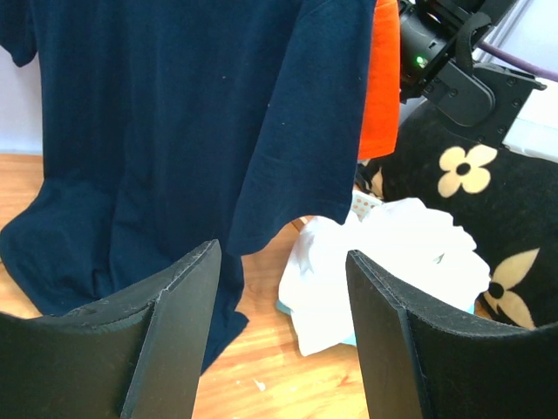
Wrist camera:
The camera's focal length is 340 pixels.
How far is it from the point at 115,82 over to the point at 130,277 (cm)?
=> Best guess: 24.0 cm.
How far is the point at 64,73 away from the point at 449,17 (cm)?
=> It's about 42.1 cm.
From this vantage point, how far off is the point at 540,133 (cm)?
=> It's about 27.2 cm away.
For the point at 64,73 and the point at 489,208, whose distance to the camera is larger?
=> The point at 489,208.
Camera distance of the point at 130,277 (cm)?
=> It's roughly 43.9 cm from the lens.
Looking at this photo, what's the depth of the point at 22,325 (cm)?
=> Maybe 4.2 cm.
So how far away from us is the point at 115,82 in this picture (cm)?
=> It's roughly 39.3 cm from the lens.
